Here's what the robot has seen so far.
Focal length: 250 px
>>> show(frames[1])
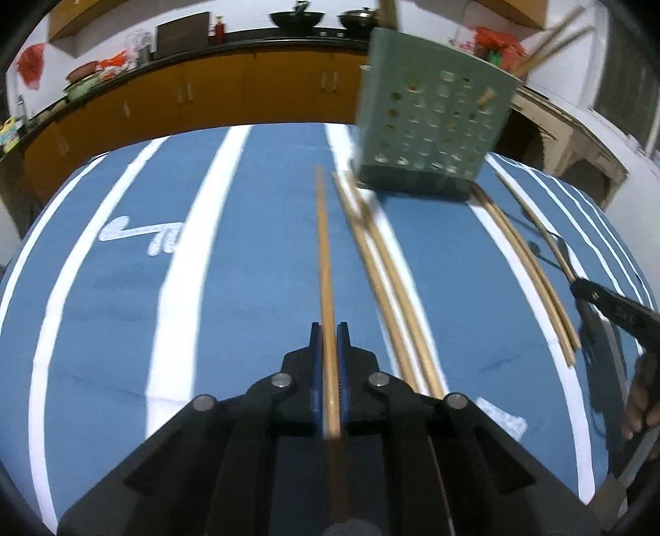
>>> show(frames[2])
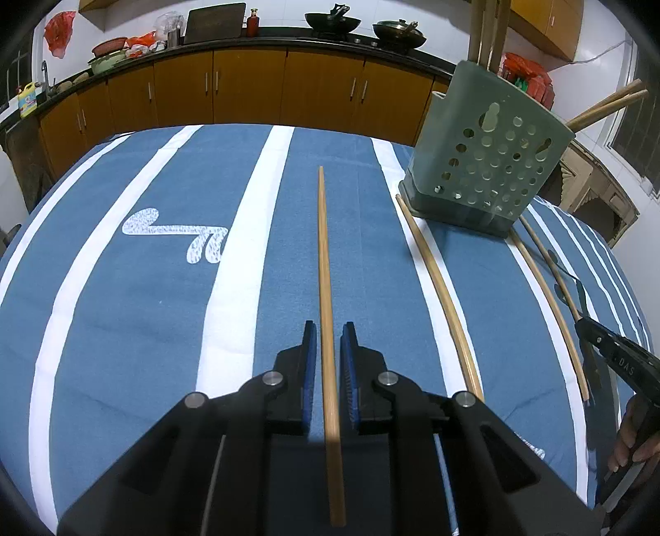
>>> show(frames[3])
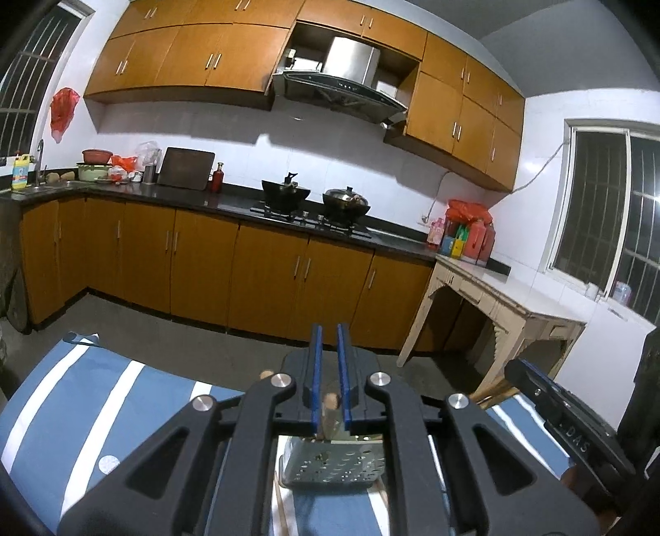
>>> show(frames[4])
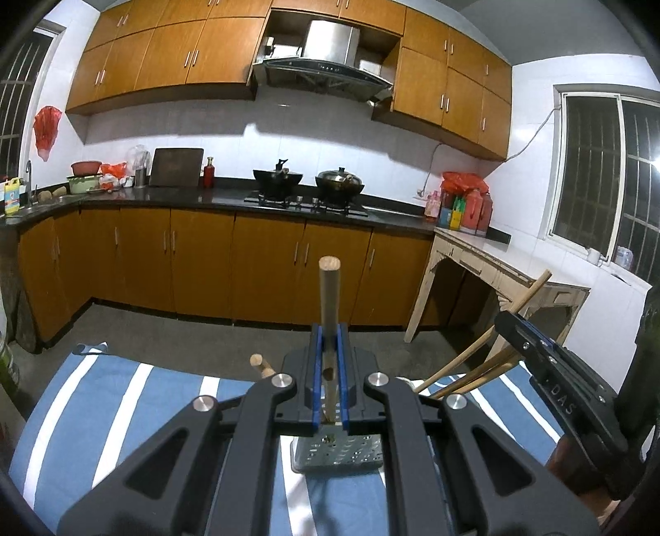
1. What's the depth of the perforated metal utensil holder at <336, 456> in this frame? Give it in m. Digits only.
0.241
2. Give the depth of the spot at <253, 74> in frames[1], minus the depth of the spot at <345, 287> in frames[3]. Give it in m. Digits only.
-0.530
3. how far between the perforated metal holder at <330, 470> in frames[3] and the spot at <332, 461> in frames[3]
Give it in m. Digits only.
0.029
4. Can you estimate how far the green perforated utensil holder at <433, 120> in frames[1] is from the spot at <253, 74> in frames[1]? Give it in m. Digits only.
1.251
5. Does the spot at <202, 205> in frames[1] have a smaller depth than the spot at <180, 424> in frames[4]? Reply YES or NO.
NO
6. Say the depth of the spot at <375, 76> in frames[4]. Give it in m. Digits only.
1.184
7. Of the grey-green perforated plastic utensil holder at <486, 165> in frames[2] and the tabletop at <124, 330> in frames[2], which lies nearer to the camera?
tabletop
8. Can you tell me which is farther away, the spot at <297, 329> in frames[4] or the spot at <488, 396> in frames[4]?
spot at <297, 329> in frames[4]
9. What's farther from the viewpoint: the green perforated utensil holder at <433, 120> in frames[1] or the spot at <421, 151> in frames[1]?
spot at <421, 151> in frames[1]
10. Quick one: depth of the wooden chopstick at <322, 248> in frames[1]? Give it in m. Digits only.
0.165
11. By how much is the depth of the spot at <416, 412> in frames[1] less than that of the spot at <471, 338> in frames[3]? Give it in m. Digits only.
1.757
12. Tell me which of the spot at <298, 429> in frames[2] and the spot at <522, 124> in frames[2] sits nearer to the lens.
spot at <298, 429> in frames[2]
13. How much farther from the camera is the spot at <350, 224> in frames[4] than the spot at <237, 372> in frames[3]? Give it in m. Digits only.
0.202
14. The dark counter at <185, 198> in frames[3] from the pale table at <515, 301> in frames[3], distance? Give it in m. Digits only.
1.751
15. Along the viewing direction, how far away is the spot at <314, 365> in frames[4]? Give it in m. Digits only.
0.088
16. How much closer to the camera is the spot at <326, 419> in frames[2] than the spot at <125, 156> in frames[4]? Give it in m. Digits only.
1.261
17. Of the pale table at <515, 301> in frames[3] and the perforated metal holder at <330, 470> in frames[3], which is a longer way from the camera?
pale table
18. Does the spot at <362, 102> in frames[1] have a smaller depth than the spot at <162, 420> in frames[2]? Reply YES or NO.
NO
